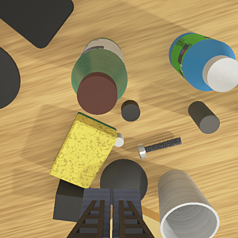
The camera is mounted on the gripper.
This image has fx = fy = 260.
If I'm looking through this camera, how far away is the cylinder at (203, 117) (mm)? Roughly 314 millimeters.
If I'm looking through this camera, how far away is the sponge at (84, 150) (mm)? Roughly 348 millimeters.
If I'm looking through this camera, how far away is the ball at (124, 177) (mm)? Roughly 339 millimeters.
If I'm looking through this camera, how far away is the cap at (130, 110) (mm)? Roughly 343 millimeters.
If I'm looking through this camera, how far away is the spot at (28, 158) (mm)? Roughly 387 millimeters.
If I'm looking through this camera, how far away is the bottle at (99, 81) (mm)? Roughly 191 millimeters.
